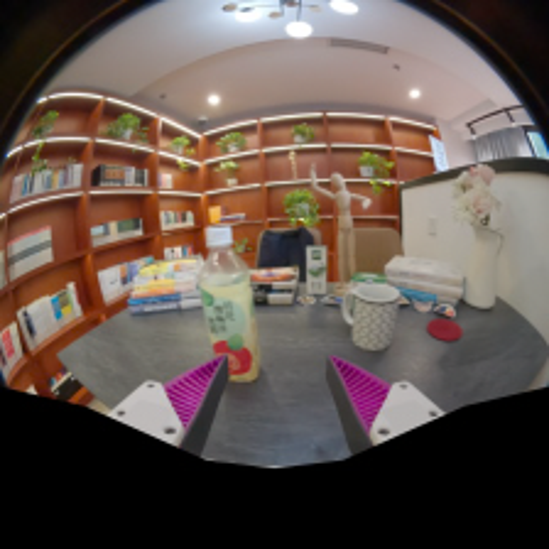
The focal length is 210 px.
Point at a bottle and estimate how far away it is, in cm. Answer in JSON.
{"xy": [224, 280], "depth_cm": 23.3}
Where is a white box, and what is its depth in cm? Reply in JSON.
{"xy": [317, 258], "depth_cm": 56.6}
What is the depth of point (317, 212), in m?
2.407
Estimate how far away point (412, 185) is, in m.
0.982
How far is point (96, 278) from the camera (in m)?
1.297
